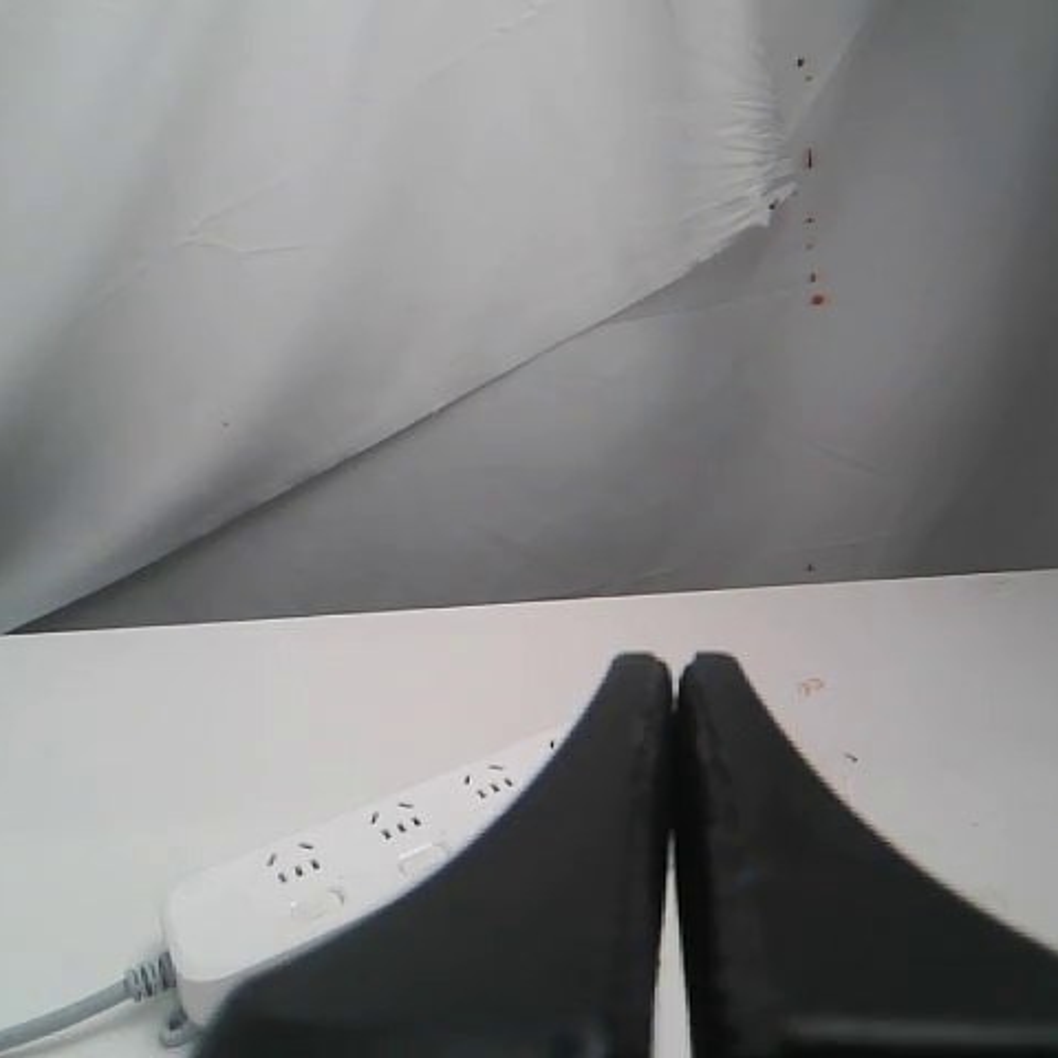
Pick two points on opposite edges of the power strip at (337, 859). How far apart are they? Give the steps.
Physical span ~ 16.2 cm
Edge pixels: (174, 966), (512, 745)
Apparent span = sqrt((512 - 174)**2 + (966 - 745)**2) = 404 px
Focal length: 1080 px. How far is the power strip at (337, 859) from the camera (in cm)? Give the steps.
Distance from the camera = focal length * physical span / apparent span = 1080 * 16.2 / 404 = 43.3 cm
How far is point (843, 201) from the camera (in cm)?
87.1
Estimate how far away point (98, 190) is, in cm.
87.8
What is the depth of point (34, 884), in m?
0.493
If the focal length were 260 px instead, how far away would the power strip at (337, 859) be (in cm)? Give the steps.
Distance from the camera = focal length * physical span / apparent span = 260 * 16.2 / 404 = 10.4 cm
